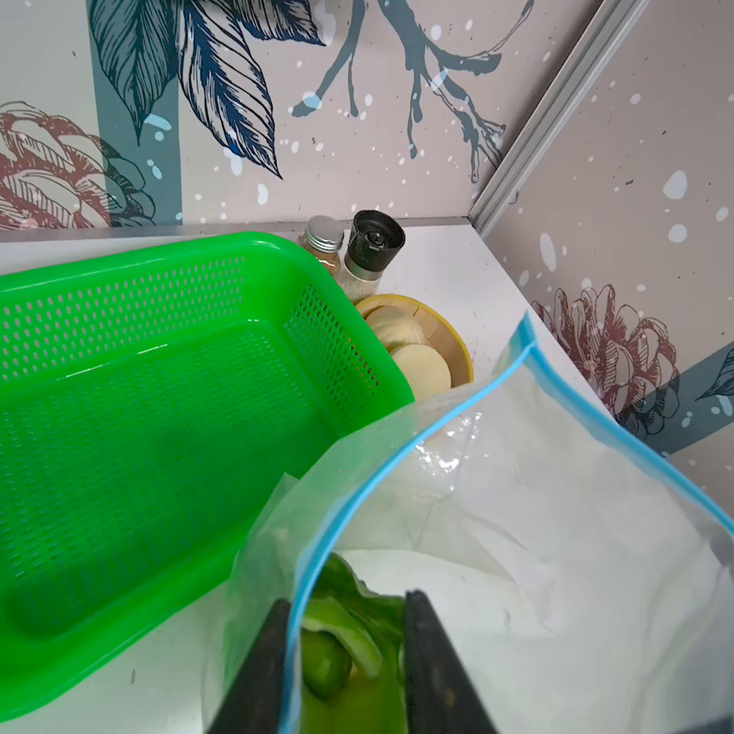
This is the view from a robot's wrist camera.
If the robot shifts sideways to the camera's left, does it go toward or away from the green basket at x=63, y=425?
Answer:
toward
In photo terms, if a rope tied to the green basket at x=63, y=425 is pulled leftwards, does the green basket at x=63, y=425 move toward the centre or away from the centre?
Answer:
away from the centre
